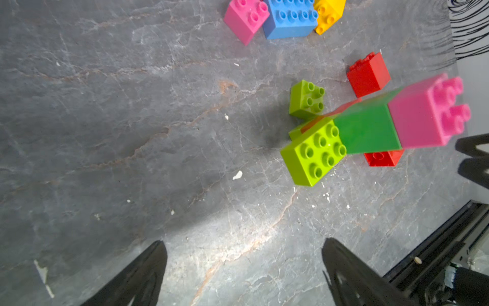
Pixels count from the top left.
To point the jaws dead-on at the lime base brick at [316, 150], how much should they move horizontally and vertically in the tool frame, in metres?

0.057 metres right and 0.030 metres up

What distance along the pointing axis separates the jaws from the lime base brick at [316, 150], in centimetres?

5.9 centimetres

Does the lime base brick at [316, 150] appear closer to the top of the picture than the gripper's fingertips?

yes

